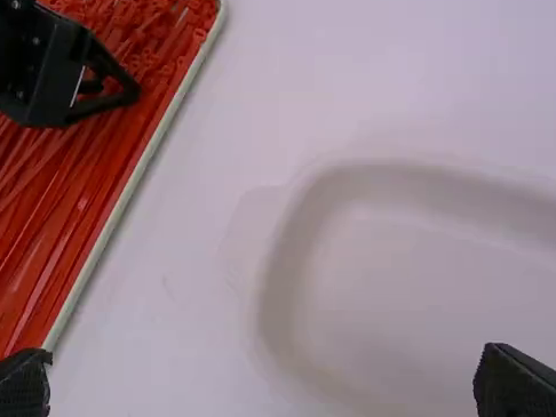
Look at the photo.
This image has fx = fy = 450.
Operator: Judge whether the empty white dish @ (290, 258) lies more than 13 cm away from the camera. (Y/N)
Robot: Y
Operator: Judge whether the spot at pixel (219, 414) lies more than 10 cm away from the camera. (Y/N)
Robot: Y
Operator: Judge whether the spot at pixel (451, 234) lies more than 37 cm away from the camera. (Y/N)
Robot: N
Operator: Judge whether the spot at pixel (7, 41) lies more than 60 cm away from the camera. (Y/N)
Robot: N
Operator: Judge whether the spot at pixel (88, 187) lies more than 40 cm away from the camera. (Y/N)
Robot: N
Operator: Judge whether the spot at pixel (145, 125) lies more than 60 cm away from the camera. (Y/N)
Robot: N
